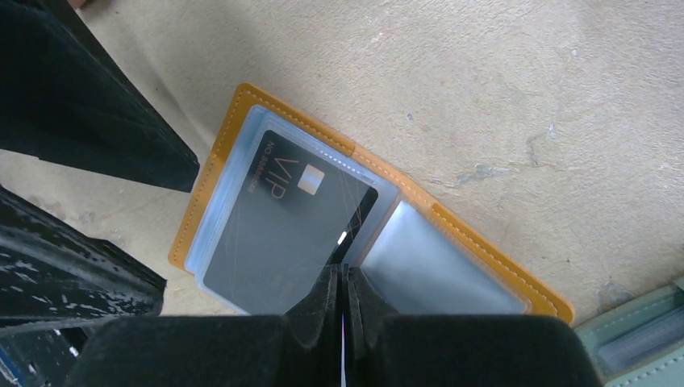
Query: Are the camera and the spot at 22,115 separated by more than 20 cm?
Result: no
Query: Please compare the spot at 298,313 and the spot at 438,226 and say which is nearer to the camera.
Result: spot at 298,313
Query: Can you tell how far the spot at 93,134 is from the camera, in centimetres? A rough figure will do. Digits only.
Result: 12
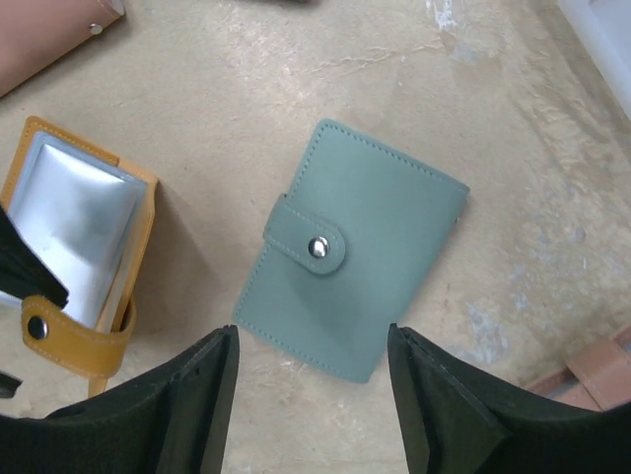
Query: Are the camera and the spot at 41,282 separated by more than 9.1 cm?
Result: yes
Query: Please compare the spot at 400,211 and the spot at 97,276 and say which is nearer to the camera.
Result: spot at 400,211
Query: Can you tell how far the spot at 290,83 is from the camera, in centimetres? A rough figure will do. Digits only.
Result: 22
